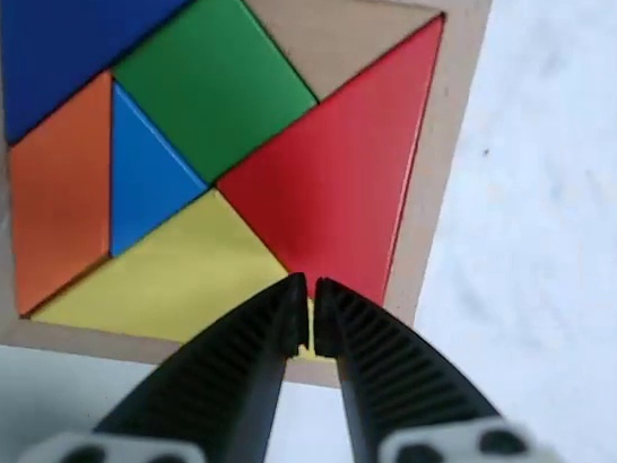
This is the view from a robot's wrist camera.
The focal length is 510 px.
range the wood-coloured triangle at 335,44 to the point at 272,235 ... 2.2 in
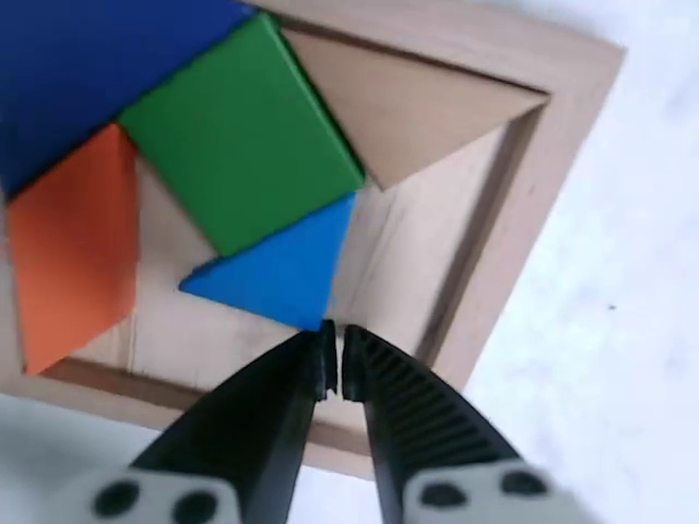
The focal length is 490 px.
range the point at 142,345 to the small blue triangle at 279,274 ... 1.9 in
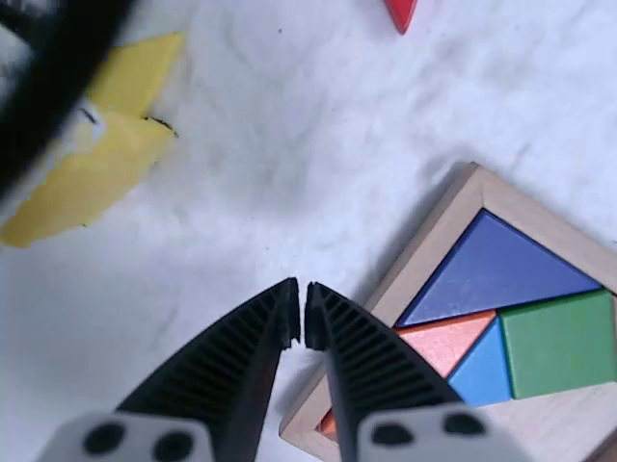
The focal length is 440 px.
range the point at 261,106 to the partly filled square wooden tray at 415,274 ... 2.9 in
